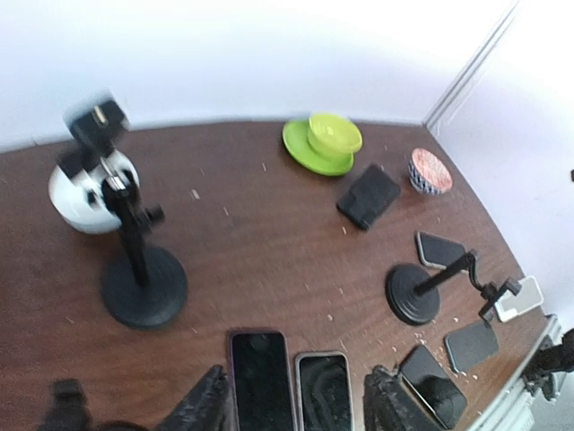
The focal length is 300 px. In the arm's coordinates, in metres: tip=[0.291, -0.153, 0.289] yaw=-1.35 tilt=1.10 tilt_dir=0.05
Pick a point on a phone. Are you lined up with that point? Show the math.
Phone: at (324, 388)
Spot straight below the gripper: (223, 406)
Error right in the image ~ 0.124 m
Error up in the image ~ 0.029 m
Image right, in the arm's axes = (cos(yaw), sin(yaw)) = (cos(-1.35), sin(-1.35)) = (0.219, -0.976)
Image up, in the arm's axes = (-sin(yaw), cos(yaw)) = (0.976, 0.219)
Move = error right * image right + error up * image up = 0.124 * (0.219, -0.976) + 0.029 * (0.976, 0.219) = (0.055, -0.115) m
Goal = tip + move = (0.291, -0.153) + (0.055, -0.115) = (0.346, -0.268) m
Length of the move = sqrt(0.055**2 + (-0.115)**2) = 0.127 m
Lined up (within 0.02 m)? 0.127 >= 0.02, so no
